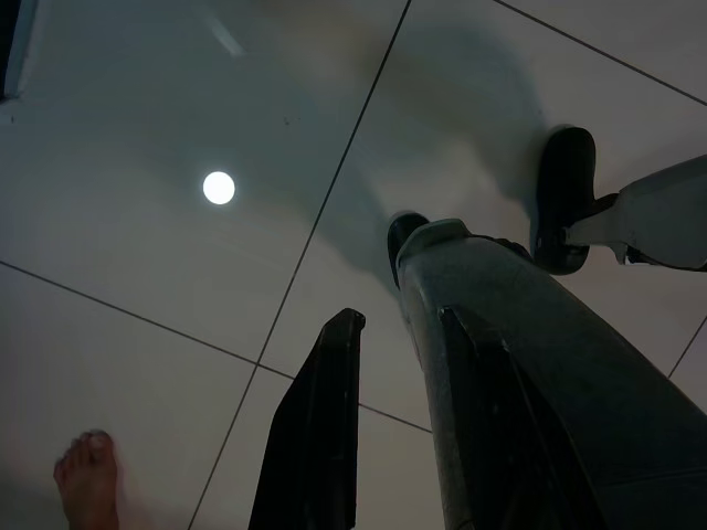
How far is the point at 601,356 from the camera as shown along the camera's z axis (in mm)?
120

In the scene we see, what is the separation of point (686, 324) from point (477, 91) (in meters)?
0.45

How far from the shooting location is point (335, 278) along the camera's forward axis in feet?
2.00

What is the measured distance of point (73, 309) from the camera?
2.030 feet

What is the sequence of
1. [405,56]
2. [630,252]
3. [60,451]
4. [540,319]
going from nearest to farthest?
[540,319], [630,252], [405,56], [60,451]

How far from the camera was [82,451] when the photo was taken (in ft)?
2.18

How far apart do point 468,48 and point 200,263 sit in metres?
0.44

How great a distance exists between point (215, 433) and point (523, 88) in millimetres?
643

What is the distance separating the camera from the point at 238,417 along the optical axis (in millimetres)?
663

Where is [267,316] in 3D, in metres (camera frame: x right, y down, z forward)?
(-0.129, 0.073, 0.624)

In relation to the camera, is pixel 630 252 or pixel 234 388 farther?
pixel 234 388

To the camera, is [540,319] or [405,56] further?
[405,56]

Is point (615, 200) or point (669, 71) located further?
point (669, 71)

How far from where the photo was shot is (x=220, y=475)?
2.250 feet

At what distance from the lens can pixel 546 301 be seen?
150 mm

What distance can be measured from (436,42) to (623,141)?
275 millimetres

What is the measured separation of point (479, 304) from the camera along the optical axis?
15.8 centimetres

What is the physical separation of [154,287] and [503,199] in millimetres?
487

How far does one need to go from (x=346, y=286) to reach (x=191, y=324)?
22.5 centimetres

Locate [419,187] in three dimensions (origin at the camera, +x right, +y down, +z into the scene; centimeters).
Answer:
(7.6, -9.9, 57.8)

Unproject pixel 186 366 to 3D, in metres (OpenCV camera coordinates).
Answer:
(-0.251, 0.147, 0.641)

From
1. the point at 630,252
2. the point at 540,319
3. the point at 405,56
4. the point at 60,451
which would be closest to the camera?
the point at 540,319

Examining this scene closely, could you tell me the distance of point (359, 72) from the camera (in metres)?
0.54
